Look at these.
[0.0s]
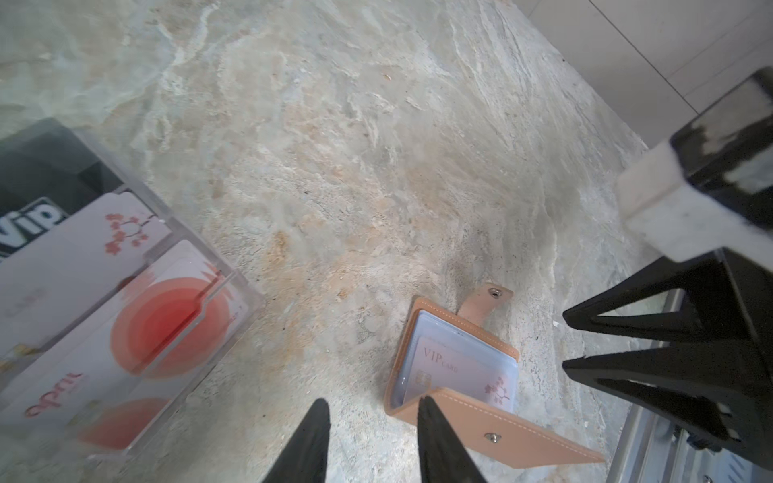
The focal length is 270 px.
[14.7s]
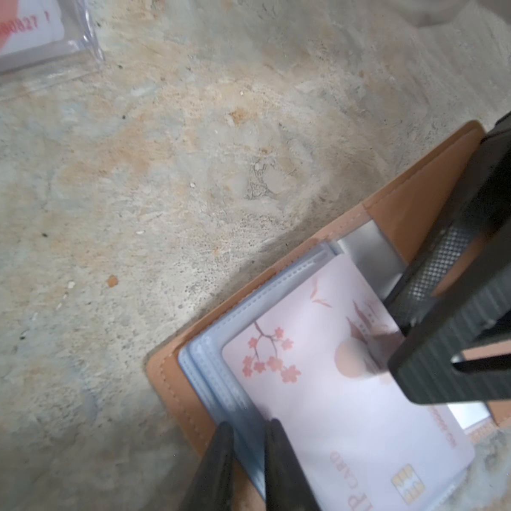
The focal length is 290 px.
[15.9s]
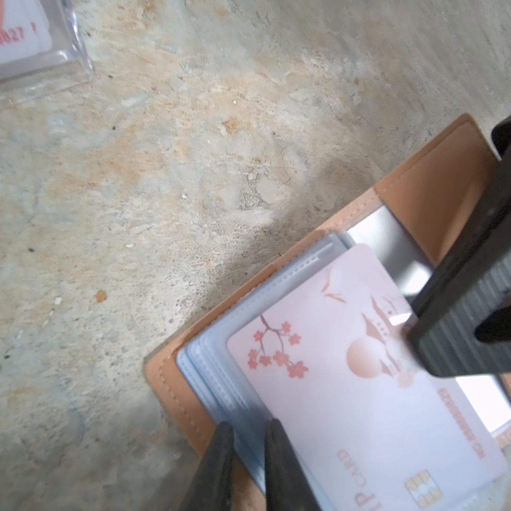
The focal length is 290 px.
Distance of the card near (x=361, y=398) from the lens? About 8.8 centimetres.
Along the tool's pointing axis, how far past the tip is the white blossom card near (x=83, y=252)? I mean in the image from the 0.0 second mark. About 4.6 centimetres.
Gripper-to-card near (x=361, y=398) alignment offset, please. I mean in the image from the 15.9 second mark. Right by 3.5 centimetres and up by 1.4 centimetres.
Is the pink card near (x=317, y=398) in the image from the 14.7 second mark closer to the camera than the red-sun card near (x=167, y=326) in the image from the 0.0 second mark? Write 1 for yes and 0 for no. 1
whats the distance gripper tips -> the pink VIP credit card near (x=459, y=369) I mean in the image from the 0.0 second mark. About 13.1 centimetres.
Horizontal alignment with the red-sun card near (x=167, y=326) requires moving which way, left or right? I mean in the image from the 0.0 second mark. Left.
